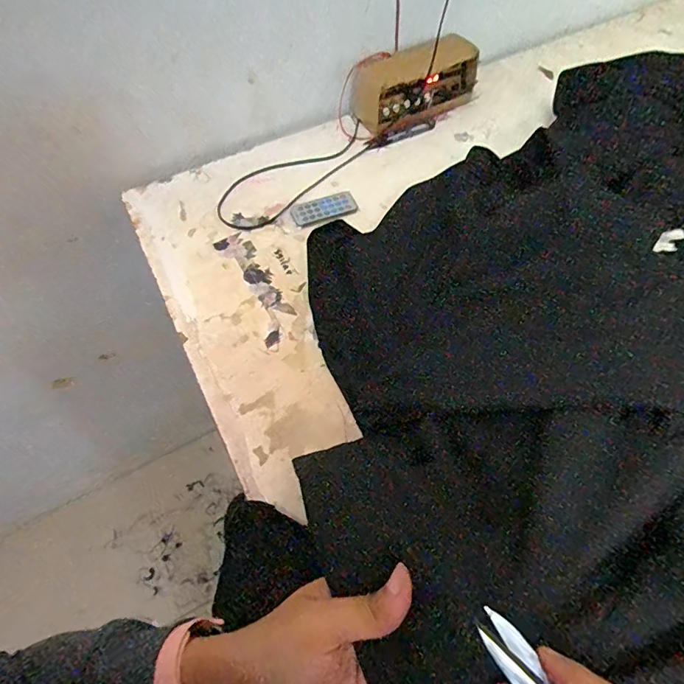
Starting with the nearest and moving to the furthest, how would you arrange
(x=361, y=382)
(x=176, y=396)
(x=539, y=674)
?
(x=539, y=674) → (x=361, y=382) → (x=176, y=396)

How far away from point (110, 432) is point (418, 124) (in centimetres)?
93.7

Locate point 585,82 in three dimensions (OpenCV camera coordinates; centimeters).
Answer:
(31.6, -33.6, 59.5)

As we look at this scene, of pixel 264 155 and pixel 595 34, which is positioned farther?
pixel 595 34

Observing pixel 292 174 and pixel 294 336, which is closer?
pixel 294 336

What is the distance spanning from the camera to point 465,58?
26.88 inches

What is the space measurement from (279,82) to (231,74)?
0.078 metres

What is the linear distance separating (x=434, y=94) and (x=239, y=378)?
0.524 metres

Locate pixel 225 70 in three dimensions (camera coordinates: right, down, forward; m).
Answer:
(-0.154, -0.361, 0.611)

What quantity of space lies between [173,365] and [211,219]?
0.541 meters

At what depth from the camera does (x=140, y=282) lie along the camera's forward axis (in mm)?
872

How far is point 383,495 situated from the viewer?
0.382 m

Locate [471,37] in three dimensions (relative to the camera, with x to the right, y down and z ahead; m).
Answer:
(0.205, -0.482, 0.727)

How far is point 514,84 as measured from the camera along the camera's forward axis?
744mm

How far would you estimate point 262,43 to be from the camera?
1.990ft

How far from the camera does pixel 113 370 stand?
0.974 m

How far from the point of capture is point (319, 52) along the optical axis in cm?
66.0

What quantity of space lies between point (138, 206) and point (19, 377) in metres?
0.472

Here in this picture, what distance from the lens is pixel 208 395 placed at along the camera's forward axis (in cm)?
47.0

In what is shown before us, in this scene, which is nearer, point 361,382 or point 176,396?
point 361,382

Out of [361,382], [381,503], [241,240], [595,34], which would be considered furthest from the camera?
[595,34]

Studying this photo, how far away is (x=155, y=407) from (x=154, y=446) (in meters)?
0.129

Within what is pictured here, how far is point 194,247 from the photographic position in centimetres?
58.7
